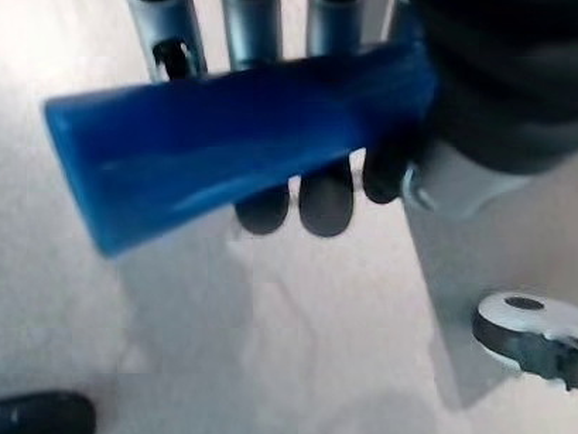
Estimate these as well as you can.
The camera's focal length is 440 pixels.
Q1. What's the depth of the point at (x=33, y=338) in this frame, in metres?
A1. Maybe 0.413 metres.

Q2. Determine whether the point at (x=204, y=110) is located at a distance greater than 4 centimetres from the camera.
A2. Yep

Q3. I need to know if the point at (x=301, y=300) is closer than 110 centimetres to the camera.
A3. Yep

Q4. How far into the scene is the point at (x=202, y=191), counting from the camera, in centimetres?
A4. 8.7 centimetres or so.

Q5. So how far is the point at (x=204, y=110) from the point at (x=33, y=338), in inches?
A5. It's about 16.4 inches.

